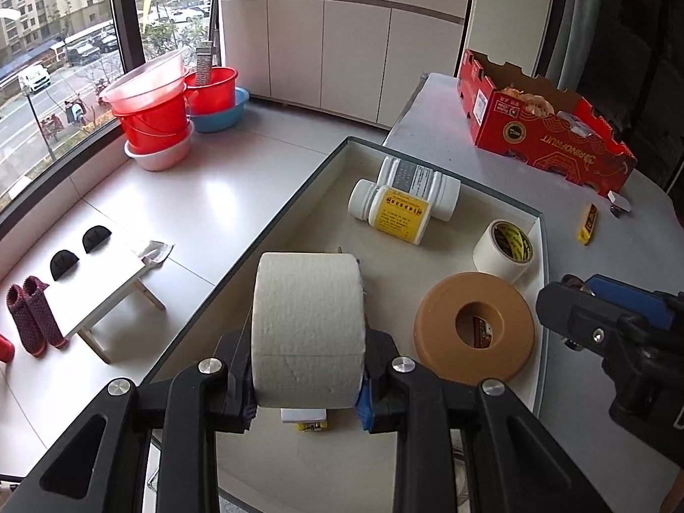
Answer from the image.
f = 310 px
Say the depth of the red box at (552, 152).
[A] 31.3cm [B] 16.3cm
A
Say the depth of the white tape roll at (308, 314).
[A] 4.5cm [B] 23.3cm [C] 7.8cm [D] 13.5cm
C
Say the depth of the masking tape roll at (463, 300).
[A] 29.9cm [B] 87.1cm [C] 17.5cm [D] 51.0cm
C
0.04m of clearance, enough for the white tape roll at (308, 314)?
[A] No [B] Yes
B
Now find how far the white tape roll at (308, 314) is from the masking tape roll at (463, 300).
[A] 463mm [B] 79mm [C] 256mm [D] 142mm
D
